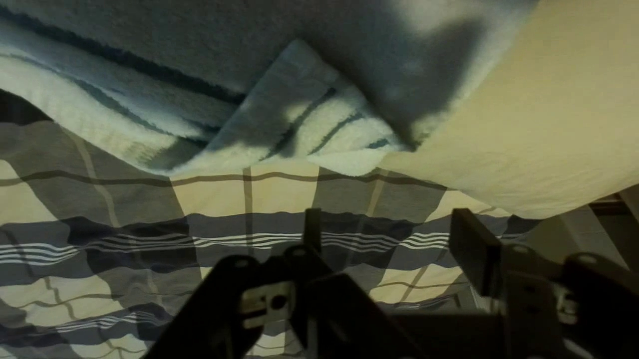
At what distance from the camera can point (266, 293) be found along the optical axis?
113 millimetres

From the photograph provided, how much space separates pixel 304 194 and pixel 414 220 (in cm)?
16.9

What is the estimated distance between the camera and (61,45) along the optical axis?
0.148 metres

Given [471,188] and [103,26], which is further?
[471,188]

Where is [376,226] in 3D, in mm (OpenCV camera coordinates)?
(75, 62, 517)

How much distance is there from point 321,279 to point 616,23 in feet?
0.628

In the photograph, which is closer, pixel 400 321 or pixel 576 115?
pixel 400 321

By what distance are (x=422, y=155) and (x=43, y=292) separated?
0.651 m

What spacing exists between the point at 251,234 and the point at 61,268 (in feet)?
0.963

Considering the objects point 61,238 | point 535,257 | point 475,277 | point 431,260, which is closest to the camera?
point 535,257

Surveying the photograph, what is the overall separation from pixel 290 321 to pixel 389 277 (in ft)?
1.915

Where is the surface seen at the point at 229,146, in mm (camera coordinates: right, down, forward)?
(-50, -20, 197)

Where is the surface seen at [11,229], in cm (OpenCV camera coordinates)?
(-37.7, 5.7, 44.5)

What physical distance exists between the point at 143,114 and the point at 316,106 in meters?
0.088

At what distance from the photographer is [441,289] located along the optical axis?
753 millimetres

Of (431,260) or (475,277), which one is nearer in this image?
(475,277)

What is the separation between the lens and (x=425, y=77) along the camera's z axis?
0.189 metres

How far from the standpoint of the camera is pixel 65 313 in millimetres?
680

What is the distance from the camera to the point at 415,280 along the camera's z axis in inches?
27.63

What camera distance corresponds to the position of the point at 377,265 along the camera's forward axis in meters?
0.624

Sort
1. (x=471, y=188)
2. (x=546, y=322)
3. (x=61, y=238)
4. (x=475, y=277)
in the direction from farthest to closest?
1. (x=61, y=238)
2. (x=471, y=188)
3. (x=475, y=277)
4. (x=546, y=322)

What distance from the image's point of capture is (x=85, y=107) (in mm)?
190

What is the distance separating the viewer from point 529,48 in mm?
186
